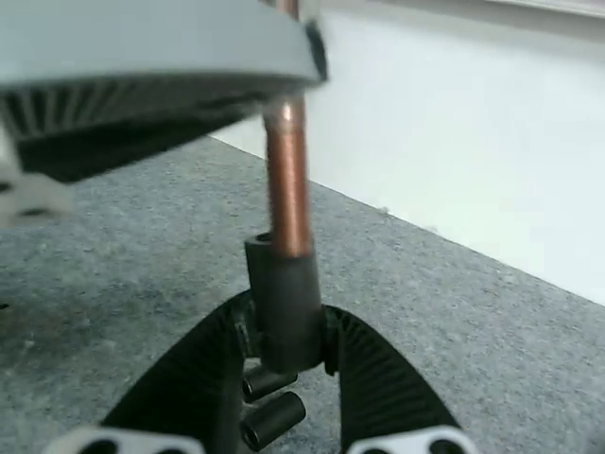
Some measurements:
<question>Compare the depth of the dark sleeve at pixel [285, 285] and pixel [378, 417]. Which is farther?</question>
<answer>The dark sleeve at pixel [285, 285] is the more distant one.</answer>
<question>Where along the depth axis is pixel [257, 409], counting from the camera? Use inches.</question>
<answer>Looks like 9.4 in.</answer>
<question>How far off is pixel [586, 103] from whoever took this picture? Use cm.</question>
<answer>37.5 cm, roughly.</answer>
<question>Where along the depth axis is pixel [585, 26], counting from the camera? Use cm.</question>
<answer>Roughly 35.8 cm from the viewpoint.</answer>
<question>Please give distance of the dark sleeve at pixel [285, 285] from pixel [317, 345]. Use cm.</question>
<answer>2.0 cm</answer>
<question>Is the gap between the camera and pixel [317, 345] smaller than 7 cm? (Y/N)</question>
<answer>N</answer>
